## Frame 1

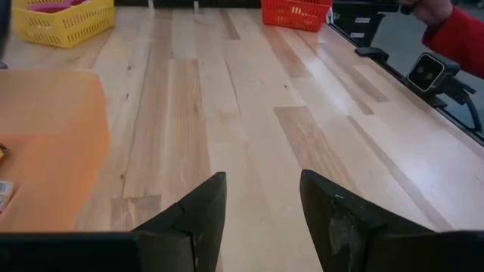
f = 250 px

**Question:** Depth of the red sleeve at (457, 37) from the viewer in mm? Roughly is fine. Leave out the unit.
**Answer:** 374

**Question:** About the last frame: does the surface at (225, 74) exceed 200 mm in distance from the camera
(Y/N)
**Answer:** Y.

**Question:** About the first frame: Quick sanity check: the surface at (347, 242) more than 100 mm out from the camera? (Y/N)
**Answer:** N.

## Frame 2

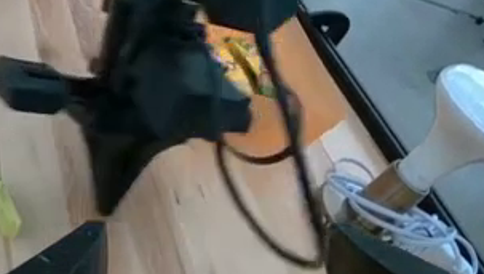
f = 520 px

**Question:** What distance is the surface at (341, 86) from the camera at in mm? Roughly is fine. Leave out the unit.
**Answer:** 721

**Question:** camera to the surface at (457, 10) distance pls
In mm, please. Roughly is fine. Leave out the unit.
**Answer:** 5097

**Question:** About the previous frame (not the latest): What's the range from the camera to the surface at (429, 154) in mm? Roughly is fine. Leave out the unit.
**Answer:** 278

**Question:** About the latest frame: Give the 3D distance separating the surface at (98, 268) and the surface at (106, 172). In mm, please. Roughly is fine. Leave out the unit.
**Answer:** 264

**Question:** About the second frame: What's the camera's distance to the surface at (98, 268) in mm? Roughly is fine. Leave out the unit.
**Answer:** 93

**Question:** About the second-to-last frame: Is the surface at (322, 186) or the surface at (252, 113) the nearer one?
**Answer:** surface at (322, 186)

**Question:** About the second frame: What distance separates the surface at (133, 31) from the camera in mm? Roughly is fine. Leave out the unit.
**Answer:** 306

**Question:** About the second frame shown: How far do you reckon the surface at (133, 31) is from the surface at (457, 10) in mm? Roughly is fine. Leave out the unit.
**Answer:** 5308

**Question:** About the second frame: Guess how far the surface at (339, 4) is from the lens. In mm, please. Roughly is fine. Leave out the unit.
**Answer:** 3702

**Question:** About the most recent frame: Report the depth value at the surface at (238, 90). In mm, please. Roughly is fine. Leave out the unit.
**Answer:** 308

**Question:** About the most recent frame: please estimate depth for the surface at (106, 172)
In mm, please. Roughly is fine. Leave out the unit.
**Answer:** 348

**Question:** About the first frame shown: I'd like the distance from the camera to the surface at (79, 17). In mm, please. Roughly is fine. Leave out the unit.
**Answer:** 402

